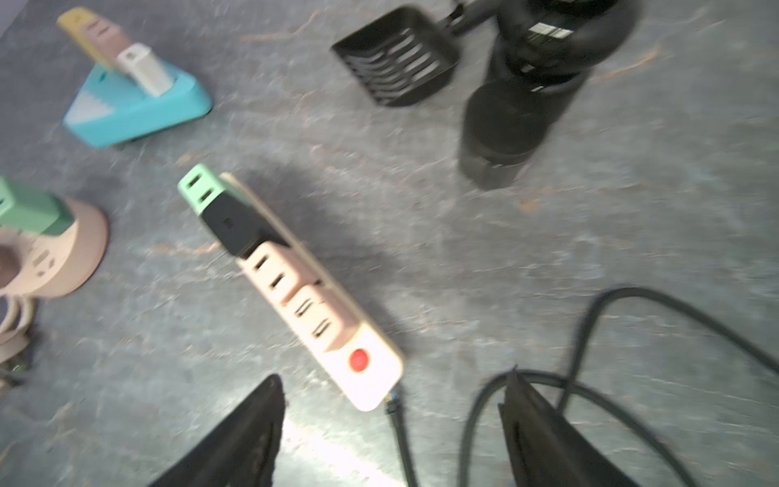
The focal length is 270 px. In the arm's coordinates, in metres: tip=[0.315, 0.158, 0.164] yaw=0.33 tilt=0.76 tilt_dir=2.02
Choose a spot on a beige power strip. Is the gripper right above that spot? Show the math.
Beige power strip: at (336, 330)
Going straight down, the gripper lands at: (409, 353)
Gap right in the image: about -0.044 m
Gap up in the image: about 0.018 m
Image right, in the arm's axes = (cos(yaw), sin(yaw)) = (cos(0.33), sin(0.33)) = (0.946, 0.324)
Image up, in the arm's axes = (-sin(yaw), cos(yaw)) = (-0.324, 0.946)
Move = gap right * image right + gap up * image up = -0.044 * (0.946, 0.324) + 0.018 * (-0.324, 0.946) = (-0.047, 0.003) m
New position = tip + move = (0.315, 0.158) + (-0.047, 0.003) = (0.268, 0.161) m
Distance to move = sqrt((-0.047)^2 + 0.003^2) = 0.047 m
Lined up (within 0.02 m)? 0.047 >= 0.02, so no
